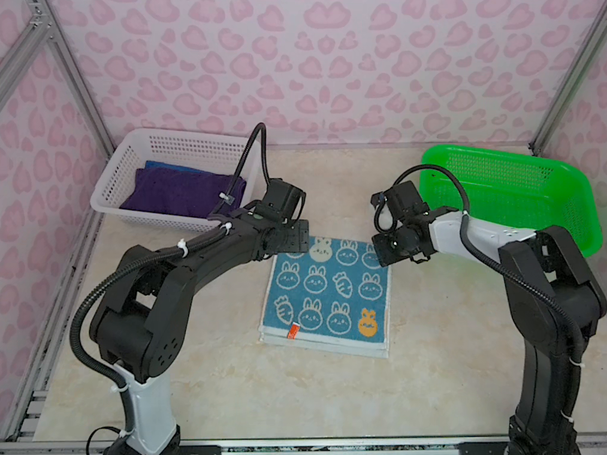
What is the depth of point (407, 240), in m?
0.755
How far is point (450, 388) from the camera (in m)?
0.836
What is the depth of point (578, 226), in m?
1.000
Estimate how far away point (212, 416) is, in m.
0.809
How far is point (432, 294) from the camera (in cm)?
96.0
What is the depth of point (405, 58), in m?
1.065
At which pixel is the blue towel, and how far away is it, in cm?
(149, 163), 116.8 cm
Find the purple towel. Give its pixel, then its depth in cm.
(157, 190), 108.4 cm
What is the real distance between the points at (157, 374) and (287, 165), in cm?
75.4
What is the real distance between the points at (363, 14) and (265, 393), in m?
0.803
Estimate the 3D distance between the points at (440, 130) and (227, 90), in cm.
58.4
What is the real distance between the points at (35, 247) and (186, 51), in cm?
53.9
